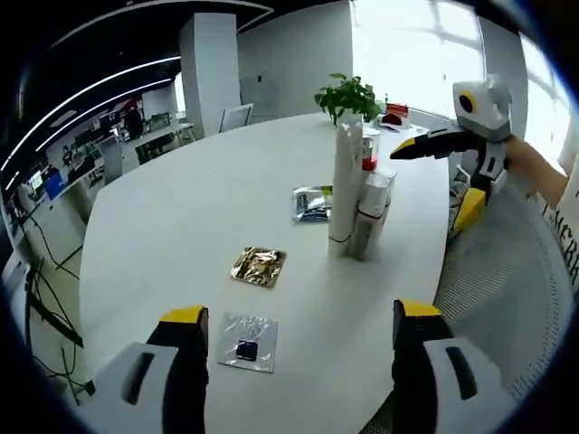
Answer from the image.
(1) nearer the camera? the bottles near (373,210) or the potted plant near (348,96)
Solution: It looks like the bottles is nearer.
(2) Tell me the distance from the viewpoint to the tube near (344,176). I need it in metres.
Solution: Roughly 0.185 m.
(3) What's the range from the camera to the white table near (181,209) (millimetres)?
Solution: Looks like 381 mm.
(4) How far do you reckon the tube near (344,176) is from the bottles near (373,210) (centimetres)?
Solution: About 5.2 cm apart.
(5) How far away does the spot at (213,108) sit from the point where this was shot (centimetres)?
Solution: The camera is 228.7 cm from the spot at (213,108).
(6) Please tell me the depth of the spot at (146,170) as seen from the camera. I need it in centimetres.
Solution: Estimated at 66.0 cm.
